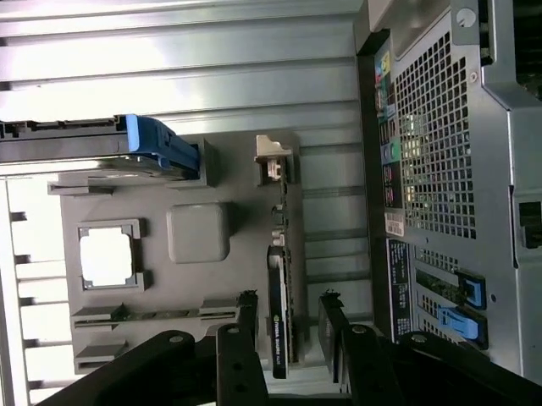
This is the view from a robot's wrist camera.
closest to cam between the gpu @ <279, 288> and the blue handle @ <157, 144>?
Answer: blue handle
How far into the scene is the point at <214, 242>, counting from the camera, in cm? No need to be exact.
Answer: 16
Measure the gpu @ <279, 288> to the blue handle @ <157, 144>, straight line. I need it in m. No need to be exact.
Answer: 0.13
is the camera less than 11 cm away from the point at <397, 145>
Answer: Nope.
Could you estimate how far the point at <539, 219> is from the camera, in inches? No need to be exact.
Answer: 6
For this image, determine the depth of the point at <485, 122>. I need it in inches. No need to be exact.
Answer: 6
